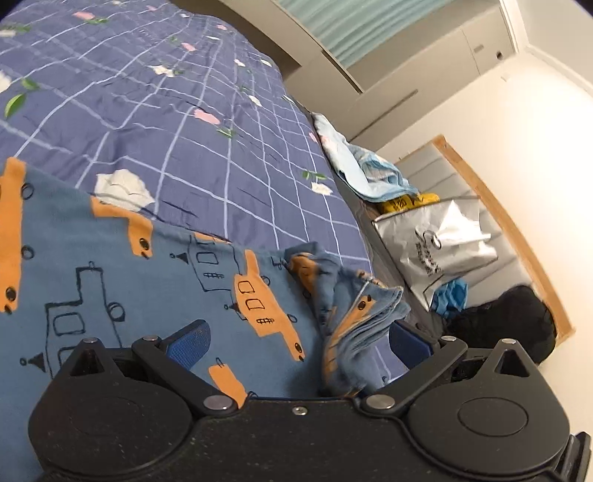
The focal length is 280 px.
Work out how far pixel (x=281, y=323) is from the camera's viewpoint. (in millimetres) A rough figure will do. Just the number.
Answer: 219
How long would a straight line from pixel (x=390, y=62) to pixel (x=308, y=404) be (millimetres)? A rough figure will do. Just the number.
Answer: 2297
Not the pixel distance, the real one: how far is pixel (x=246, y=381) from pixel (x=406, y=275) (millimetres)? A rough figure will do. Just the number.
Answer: 722
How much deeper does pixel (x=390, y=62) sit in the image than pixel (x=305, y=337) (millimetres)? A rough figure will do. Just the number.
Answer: 1424
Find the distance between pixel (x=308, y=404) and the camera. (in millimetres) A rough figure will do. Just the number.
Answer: 60
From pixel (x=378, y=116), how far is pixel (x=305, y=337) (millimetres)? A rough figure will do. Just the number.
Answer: 2139
